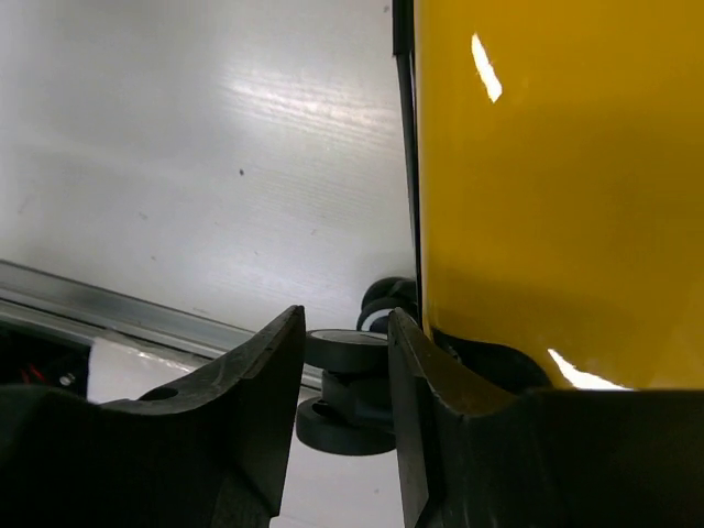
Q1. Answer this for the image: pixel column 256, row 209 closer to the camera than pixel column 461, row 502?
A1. No

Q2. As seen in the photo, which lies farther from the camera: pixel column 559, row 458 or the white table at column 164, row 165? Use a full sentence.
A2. Comparing how far pixel column 559, row 458 and the white table at column 164, row 165 are from the camera, the farther is the white table at column 164, row 165.

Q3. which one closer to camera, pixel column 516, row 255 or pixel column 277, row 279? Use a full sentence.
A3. Pixel column 516, row 255 and pixel column 277, row 279 differ in depth, and the closer of them is pixel column 516, row 255.

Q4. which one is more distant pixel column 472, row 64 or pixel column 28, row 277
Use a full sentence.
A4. Of pixel column 472, row 64 and pixel column 28, row 277, the more distant from the viewpoint is pixel column 28, row 277.

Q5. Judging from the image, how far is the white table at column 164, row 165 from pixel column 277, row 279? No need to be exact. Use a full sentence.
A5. The white table at column 164, row 165 and pixel column 277, row 279 are 14cm apart.

